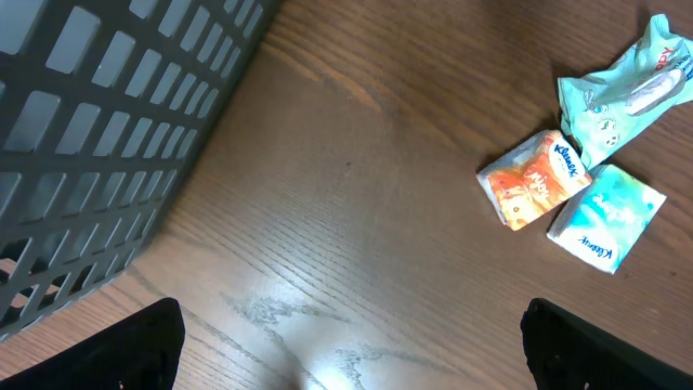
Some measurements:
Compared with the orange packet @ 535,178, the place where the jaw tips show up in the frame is lower.
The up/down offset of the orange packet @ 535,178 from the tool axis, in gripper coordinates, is 3.5cm down.
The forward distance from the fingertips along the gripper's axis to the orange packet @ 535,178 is 18.0cm.
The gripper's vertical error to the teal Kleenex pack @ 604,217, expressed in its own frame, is 6.2cm down.
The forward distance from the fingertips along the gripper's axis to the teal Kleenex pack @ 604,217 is 16.7cm.
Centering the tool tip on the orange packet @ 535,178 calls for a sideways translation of 14.5cm right.
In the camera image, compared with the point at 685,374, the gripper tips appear higher.
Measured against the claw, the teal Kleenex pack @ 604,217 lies right.
